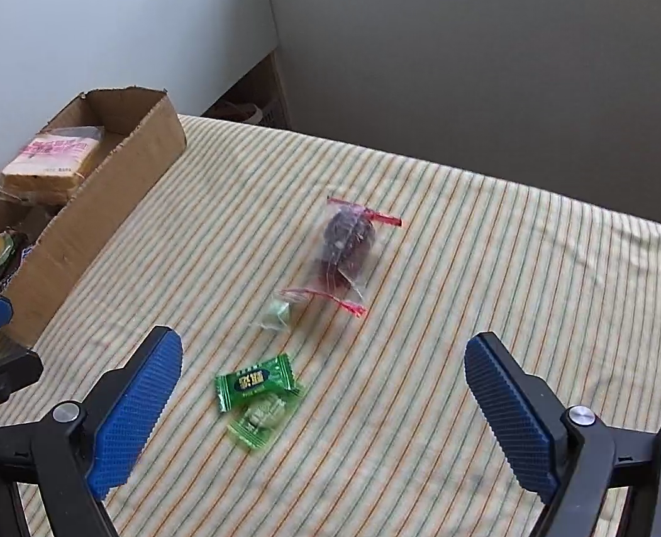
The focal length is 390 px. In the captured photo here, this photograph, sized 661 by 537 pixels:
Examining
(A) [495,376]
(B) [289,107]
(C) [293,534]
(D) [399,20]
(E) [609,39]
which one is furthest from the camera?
(B) [289,107]

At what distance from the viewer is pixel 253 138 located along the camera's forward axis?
0.343 meters

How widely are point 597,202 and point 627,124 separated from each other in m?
0.202

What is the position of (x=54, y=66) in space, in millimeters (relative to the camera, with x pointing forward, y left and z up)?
(337, 342, 238)

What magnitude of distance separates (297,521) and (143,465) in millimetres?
99

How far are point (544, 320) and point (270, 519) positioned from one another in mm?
199

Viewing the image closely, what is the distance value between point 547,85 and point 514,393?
660 mm

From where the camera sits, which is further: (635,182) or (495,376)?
(635,182)

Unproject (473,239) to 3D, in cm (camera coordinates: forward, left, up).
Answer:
(25.6, -10.0, 1.8)

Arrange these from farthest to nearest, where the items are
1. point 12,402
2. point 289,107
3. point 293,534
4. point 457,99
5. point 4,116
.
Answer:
1. point 289,107
2. point 457,99
3. point 4,116
4. point 12,402
5. point 293,534

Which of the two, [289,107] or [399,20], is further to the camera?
[289,107]

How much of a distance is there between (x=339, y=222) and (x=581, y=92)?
1.878 ft

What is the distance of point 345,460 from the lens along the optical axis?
0.634ft

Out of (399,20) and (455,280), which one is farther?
(399,20)

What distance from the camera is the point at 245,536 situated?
0.171 meters

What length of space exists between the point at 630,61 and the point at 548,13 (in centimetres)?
16.3

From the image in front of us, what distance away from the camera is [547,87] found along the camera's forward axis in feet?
1.777

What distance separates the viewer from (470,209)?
0.270 meters

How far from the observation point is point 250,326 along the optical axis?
0.802 ft

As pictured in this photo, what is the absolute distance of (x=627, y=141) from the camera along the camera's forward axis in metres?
0.531

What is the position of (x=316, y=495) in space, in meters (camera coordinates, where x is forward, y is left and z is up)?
(0.183, 0.007, -0.123)

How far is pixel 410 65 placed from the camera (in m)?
0.638

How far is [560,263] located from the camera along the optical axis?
235mm
